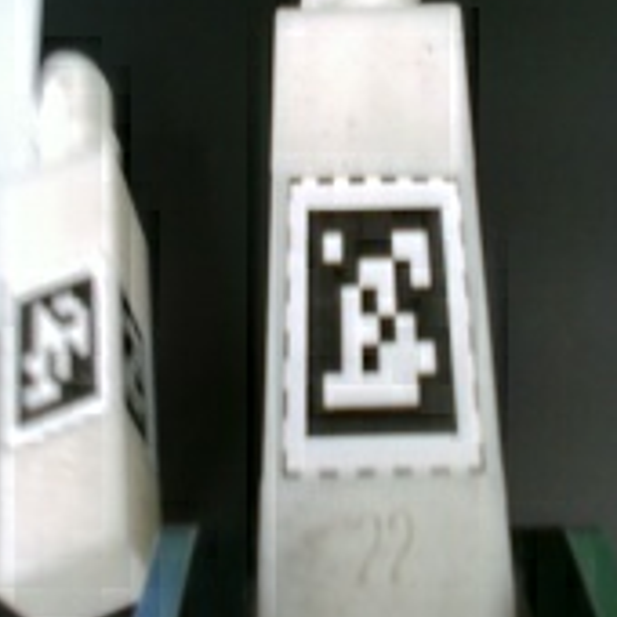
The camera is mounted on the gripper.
Need depth of the point at (x=528, y=41) from the camera. [millimeters] Format: JSON
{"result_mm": 206}
Find the real distance, not the image one, between the point at (x=48, y=183) and the point at (x=117, y=186). [millimeters] Format: JSON
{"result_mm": 19}
From this vantage point, how far off is the point at (x=117, y=186)? [millimeters] Format: JSON
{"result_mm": 164}
Give me the depth of the point at (x=67, y=382). [millimeters] Format: JSON
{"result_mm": 147}
i need the depth for the point at (x=143, y=183)
[millimeters] Format: JSON
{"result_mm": 199}
Find the depth of the point at (x=48, y=183). [millimeters] Format: JSON
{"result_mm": 164}
